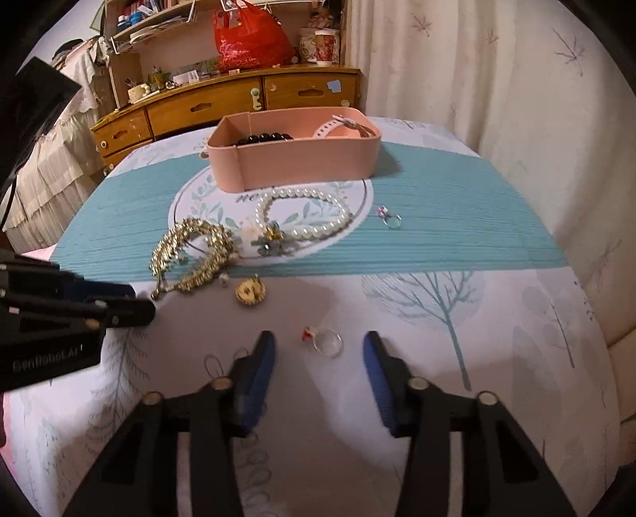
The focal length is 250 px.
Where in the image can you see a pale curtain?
(477, 80)

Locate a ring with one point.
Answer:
(326, 343)

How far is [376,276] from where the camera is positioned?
15.7 cm

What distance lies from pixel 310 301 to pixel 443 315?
0.085m

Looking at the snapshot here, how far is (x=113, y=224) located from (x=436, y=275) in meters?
0.327

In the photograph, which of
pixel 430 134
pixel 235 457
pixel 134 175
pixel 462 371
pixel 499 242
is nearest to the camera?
pixel 235 457

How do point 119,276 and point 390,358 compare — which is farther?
point 119,276

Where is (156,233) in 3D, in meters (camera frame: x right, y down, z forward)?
(-0.152, -0.037, 0.187)

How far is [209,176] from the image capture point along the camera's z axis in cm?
24.4

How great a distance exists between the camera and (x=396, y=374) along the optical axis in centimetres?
8.2

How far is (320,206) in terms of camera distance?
0.203 m

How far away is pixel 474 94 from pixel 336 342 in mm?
477

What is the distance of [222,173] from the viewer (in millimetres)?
204

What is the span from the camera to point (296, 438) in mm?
98

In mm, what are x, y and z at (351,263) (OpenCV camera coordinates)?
(22, -7, 165)

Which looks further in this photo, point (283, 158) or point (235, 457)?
point (283, 158)

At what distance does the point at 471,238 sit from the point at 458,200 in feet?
0.190

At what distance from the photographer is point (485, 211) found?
21.0 cm

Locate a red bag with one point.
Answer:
(251,37)

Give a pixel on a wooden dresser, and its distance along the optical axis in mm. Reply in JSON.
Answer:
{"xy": [222, 103], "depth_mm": 687}

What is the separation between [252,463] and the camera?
88 mm
